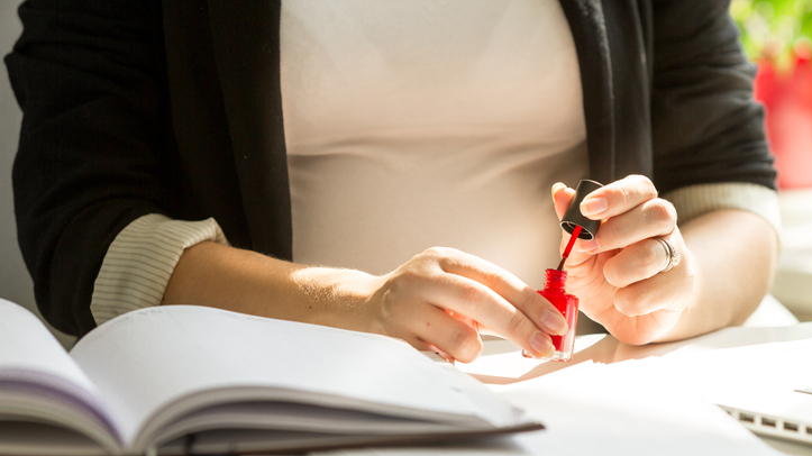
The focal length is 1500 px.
The nail polish bottle or the red flower pot: which one is nearer the camera? Should be the nail polish bottle.
